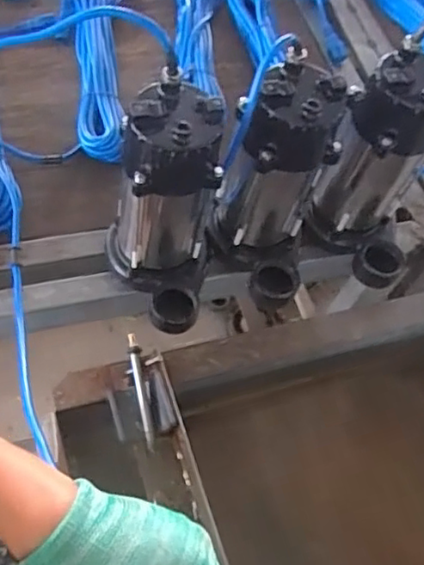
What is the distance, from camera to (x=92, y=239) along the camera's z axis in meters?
0.742

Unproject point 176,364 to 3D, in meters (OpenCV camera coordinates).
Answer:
(-0.041, 0.093, 0.677)

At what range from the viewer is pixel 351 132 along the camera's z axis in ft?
2.261

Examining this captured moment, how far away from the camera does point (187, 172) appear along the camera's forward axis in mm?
567

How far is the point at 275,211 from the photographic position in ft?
2.320

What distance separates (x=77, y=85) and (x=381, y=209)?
449 millimetres

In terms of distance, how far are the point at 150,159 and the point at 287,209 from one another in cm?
20.6

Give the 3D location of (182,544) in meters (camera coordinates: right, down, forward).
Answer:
(-0.016, 0.137, 0.311)

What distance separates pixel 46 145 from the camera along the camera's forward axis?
0.821 metres

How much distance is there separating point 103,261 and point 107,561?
479mm

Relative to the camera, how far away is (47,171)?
78.5 centimetres

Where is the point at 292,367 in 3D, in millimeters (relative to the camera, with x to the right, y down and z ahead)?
(95, 106, 753)

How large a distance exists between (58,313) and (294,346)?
27.7 centimetres

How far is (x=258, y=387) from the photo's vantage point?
77.8cm

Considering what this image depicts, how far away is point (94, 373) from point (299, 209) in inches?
11.64

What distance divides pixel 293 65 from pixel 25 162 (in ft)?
1.189

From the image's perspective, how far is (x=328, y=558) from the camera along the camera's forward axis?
2.571 ft

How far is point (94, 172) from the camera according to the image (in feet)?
2.598
